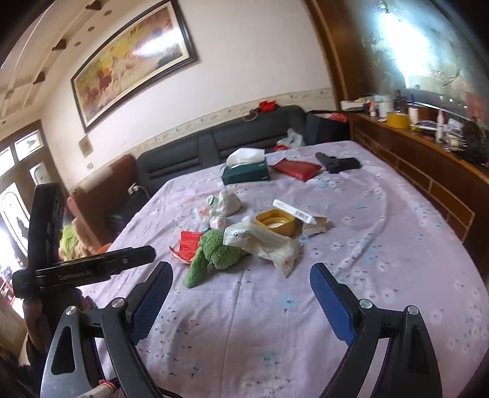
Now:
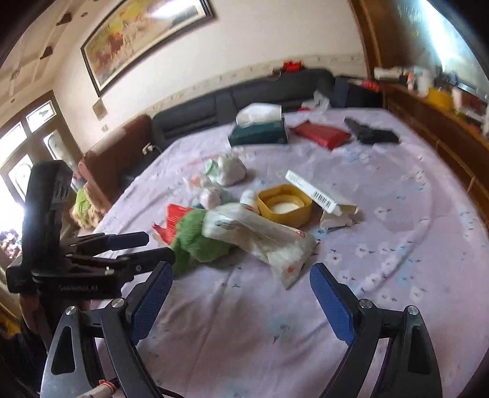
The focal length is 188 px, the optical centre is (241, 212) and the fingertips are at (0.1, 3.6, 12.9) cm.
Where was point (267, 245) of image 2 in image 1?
[268, 248]
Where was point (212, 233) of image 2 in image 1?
[231, 242]
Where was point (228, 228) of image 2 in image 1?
[243, 237]
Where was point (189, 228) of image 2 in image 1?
[211, 241]
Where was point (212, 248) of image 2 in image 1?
[229, 256]
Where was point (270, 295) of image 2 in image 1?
[274, 283]
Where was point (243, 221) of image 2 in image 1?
[253, 231]
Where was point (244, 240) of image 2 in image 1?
[253, 246]
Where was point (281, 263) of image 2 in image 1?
[280, 259]
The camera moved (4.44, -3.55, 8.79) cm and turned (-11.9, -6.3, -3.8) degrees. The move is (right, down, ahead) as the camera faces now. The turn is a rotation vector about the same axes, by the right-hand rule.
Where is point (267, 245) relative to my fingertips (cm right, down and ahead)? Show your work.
In image 1: (268, 248)
Lens distortion: small
With the camera's turn undone = (268, 248) rotated by (11.9, 6.3, 3.8) degrees = (288, 211)
Disparity in y = 211 - 245 = -34 px
Pixels from centre = 211 - 212 = -1 px
Depth = (focal length * move down - pixels from centre * move ahead) / disparity = (188 * (-3.55) - (-1) * 8.79) / (-34) = (-667.4 - (-8.79)) / (-34) = -658.61 / (-34) = 19.4 cm
Right of the camera = (x - centre x) * depth / focal length = (267 - 241) * 19.4 / 188 = 2.7 cm
Down from the camera = (y - centre y) * depth / focal length = (245 - 212) * 19.4 / 188 = 3.4 cm
Offset = (right, down, depth) - fingertips = (2.7, 3.4, 19.4) - (0.1, 3.6, 12.9) = (2.6, -0.2, 6.5) cm
Is that point where the fingertips would close? no
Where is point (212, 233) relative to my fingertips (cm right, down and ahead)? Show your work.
In image 1: (231, 242)
Lens distortion: small
With the camera's turn undone = (231, 242) rotated by (11.9, 6.3, 3.8) degrees = (251, 203)
Disparity in x = 251 - 212 = 39 px
Pixels from centre = 251 - 241 = 10 px
Depth = (focal length * move right - pixels from centre * move ahead) / disparity = (188 * 4.44 - 10 * 8.79) / 39 = (834.72 - 87.9) / 39 = 746.82 / 39 = 19.1 cm
Right of the camera = (x - centre x) * depth / focal length = (212 - 241) * 19.1 / 188 = -2.9 cm
Down from the camera = (y - centre y) * depth / focal length = (233 - 212) * 19.1 / 188 = 2.1 cm
Offset = (right, down, depth) - fingertips = (-2.9, 2.1, 19.1) - (0.1, 3.6, 12.9) = (-3.0, -1.5, 6.2) cm
Is that point where the fingertips would close? no
